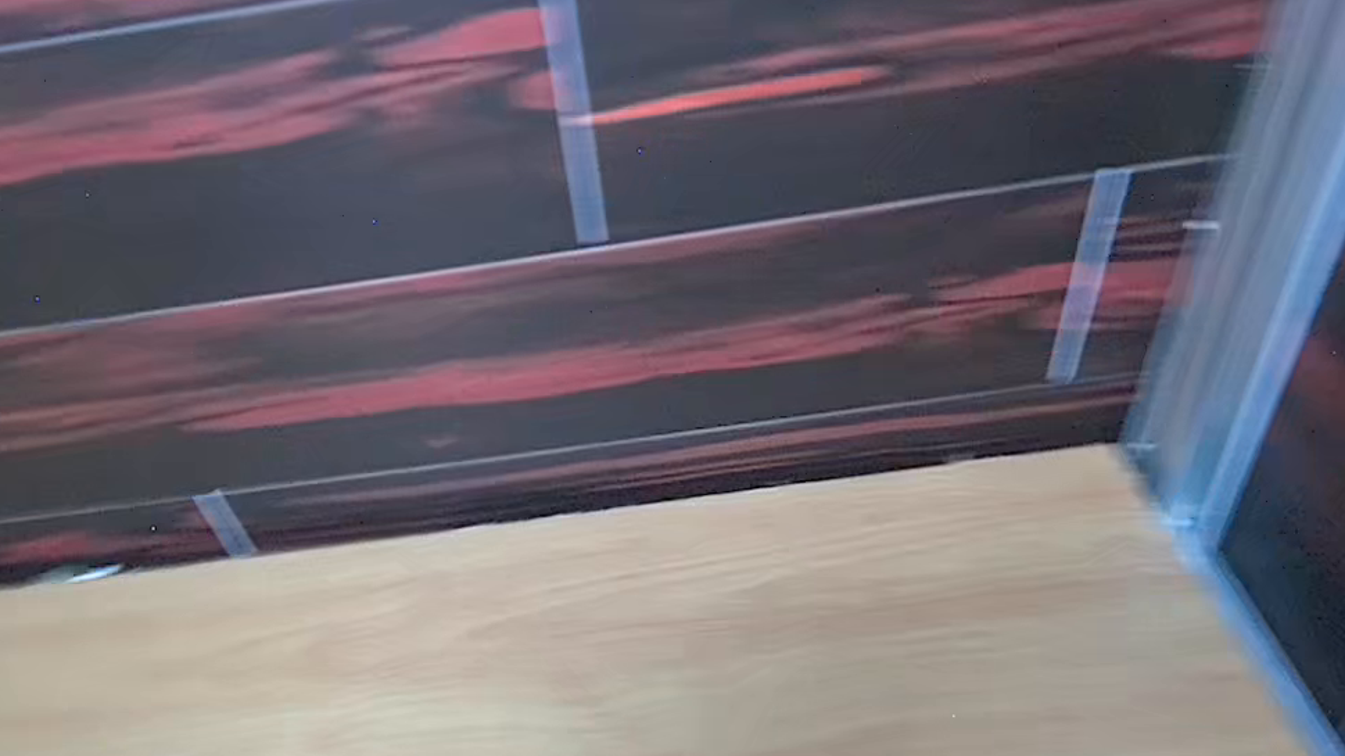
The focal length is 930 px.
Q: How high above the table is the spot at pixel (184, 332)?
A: about 5.3 inches
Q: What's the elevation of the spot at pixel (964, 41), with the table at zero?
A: about 8.2 inches
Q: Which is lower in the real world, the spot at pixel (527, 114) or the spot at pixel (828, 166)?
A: the spot at pixel (828, 166)
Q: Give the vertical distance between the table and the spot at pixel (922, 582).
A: about 0.0 inches
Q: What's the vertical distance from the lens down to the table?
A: about 13.6 inches
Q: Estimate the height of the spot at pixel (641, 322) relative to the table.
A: about 4.3 inches
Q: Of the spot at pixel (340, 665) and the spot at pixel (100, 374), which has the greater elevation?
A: the spot at pixel (100, 374)
